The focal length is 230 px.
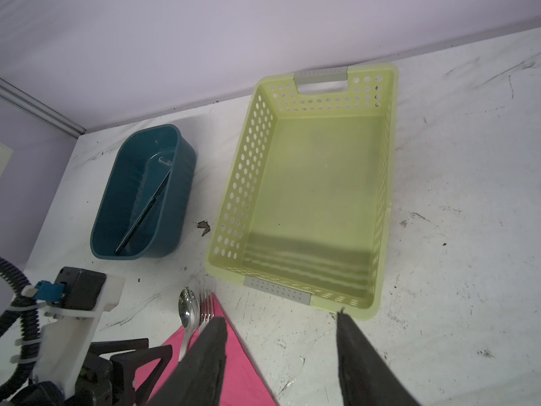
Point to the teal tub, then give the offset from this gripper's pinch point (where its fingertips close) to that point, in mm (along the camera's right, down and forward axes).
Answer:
(182,182), offset (-170, -84, 345)

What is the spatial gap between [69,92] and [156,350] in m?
0.667

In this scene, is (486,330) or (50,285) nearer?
(50,285)

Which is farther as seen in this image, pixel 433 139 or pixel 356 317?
pixel 433 139

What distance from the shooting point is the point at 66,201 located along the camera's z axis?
2.031 ft

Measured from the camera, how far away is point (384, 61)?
15.97 inches

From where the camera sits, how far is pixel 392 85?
28.6 centimetres

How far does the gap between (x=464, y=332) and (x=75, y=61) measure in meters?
0.810

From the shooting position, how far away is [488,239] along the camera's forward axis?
10.29 inches

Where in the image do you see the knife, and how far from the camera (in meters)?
[143,214], 0.470 meters

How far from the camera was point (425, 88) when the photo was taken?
1.135 ft

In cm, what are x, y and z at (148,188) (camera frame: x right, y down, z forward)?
(-26.5, -3.0, 50.6)

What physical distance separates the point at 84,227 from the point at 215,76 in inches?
17.75

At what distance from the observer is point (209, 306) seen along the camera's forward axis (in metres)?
0.364

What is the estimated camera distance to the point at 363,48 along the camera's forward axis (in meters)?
0.407

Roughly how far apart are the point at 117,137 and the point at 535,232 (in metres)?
0.832

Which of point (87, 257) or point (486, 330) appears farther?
point (87, 257)

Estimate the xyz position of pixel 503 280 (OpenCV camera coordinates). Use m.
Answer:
(0.258, 0.080, 0.246)

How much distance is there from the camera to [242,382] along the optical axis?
31.2 cm
